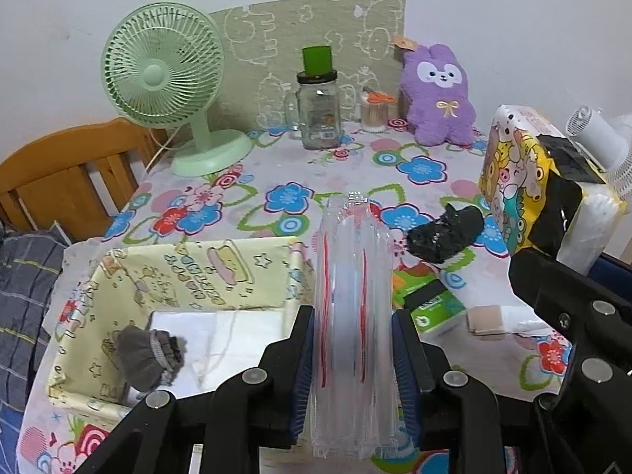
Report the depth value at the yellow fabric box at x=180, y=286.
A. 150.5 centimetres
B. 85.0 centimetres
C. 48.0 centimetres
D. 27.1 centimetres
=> D.
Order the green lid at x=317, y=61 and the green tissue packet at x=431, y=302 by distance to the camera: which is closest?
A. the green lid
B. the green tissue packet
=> B.
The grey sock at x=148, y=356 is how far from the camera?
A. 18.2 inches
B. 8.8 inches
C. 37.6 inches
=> B.
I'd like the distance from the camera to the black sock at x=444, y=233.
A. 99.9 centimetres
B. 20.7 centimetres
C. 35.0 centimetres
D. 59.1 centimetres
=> C.
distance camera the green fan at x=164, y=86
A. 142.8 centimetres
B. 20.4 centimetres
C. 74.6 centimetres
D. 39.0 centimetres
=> D.
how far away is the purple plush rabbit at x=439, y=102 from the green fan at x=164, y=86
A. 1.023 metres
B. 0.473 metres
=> B.
